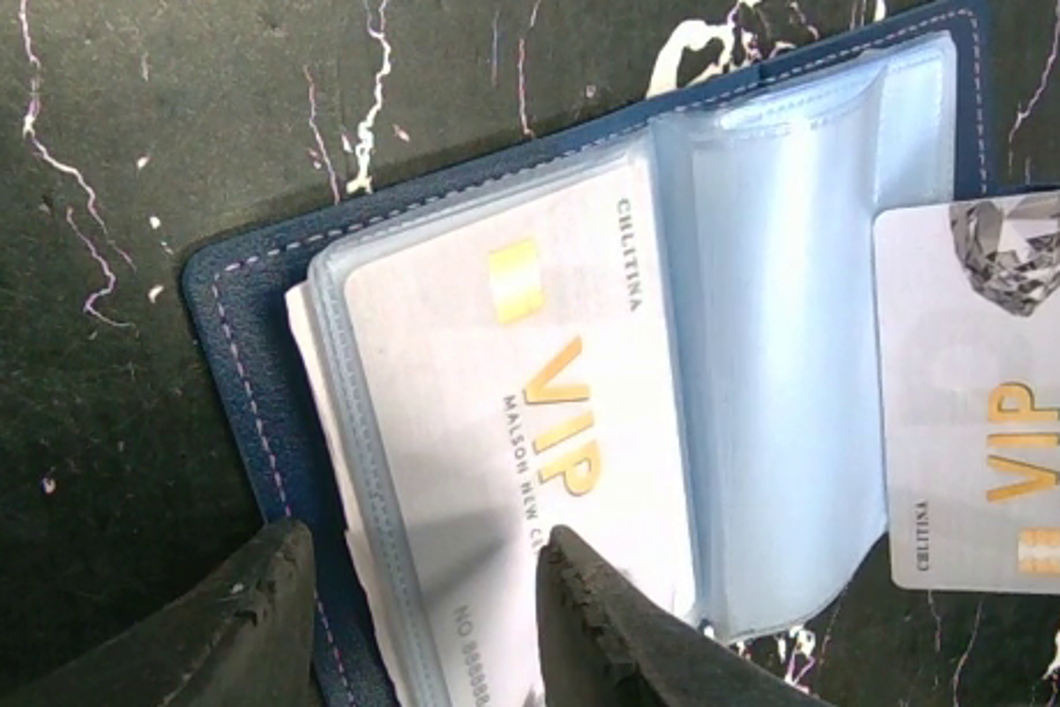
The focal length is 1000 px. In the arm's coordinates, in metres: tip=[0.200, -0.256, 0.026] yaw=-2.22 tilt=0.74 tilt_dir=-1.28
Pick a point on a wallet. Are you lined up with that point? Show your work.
Wallet: pixel (830, 137)
Going straight down, the gripper lands at: (416, 542)
Error right in the image ≈ 0.071 m
Error up in the image ≈ 0.058 m
Image right, in the arm's axes = (cos(yaw), sin(yaw)) = (cos(-2.22), sin(-2.22)) = (-0.605, -0.797)
Image up, in the arm's axes = (-sin(yaw), cos(yaw)) = (0.797, -0.605)
Move = error right × image right + error up × image up = 0.071 × (-0.605, -0.797) + 0.058 × (0.797, -0.605) = (0.003, -0.092) m
Goal = tip + move = (0.200, -0.256) + (0.003, -0.092) = (0.203, -0.348) m
Length of the move = √(0.003² + (-0.092)²) = 0.092 m
Lined up (within 0.02 m)? 0.092 ≥ 0.02, so no
